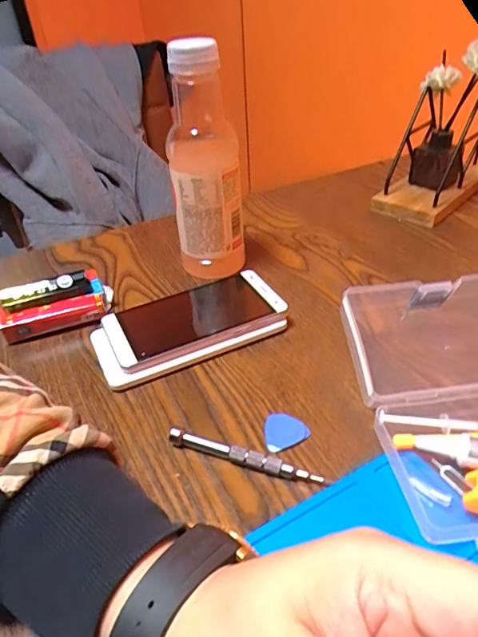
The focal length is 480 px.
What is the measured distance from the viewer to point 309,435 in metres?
0.311

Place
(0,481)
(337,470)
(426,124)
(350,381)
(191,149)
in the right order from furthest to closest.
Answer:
(426,124)
(191,149)
(350,381)
(337,470)
(0,481)

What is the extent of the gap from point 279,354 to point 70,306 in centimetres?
18.8

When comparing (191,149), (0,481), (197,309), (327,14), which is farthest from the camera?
(327,14)

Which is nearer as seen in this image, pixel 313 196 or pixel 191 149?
pixel 191 149

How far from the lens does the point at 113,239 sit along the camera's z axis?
54.8 cm

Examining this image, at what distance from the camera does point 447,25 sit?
1.096 metres

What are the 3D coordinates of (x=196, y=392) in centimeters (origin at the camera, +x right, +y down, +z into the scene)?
(-3.1, 5.4, 35.1)

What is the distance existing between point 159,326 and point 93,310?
6.5cm

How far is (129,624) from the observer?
17.2cm

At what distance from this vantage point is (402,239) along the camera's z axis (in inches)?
20.59

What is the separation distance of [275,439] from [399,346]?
0.459 ft

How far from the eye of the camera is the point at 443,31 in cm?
111.1

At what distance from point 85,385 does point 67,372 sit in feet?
0.075

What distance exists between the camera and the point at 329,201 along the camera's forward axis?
0.612 meters

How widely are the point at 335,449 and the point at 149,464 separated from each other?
0.388 feet

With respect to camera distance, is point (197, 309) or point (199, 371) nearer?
point (199, 371)

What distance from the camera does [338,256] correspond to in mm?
496

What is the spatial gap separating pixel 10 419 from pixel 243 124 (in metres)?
1.051

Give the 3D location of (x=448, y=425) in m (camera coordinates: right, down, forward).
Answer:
(0.131, 0.067, 0.299)

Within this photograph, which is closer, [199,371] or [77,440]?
[77,440]

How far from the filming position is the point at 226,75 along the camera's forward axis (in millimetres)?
1026

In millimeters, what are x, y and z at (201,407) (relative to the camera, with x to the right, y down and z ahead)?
(-27, 63, 336)
